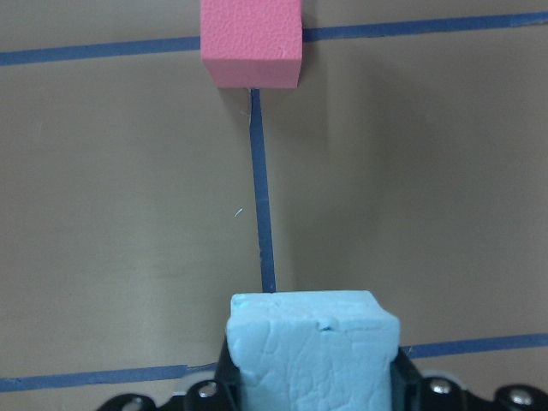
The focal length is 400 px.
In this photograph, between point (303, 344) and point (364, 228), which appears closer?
point (303, 344)

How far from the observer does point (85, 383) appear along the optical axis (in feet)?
0.96

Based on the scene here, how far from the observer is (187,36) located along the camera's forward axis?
0.29 metres

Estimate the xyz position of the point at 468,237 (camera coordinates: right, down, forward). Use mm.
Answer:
(142, 23, 294)

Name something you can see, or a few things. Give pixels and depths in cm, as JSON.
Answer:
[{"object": "held blue block", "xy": [312, 351], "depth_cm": 12.8}]

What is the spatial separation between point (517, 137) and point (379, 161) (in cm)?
10.4

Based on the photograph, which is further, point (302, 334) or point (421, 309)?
point (421, 309)

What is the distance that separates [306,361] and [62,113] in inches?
10.22

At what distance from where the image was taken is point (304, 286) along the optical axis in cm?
29.3

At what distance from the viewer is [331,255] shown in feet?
0.96

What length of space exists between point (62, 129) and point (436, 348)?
1.046 ft

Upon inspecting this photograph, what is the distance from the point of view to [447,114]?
29.2 cm

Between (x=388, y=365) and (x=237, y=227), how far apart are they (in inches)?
7.05

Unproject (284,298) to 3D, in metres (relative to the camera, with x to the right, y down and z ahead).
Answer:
(0.003, 0.035, 0.152)

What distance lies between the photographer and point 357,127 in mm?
292

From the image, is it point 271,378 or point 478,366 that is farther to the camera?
point 478,366

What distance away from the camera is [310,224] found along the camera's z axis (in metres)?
0.29

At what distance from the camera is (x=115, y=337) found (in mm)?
292
